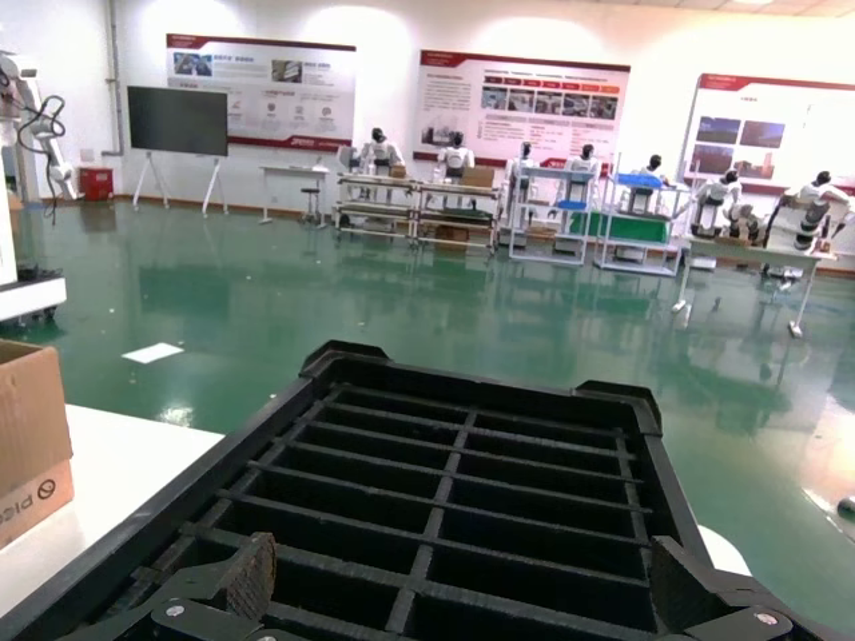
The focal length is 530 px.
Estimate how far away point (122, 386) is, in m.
2.35
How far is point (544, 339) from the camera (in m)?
3.38
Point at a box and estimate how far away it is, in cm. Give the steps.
Location: (34, 428)
Edge pixels: (36, 346), (36, 524)
Apparent span = 524 - 346 = 178 px
Real span ~ 17.0 cm
Depth = focal length * real span / apparent span = 530 * 17.0 / 178 = 50.6 cm
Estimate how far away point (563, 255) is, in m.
5.71
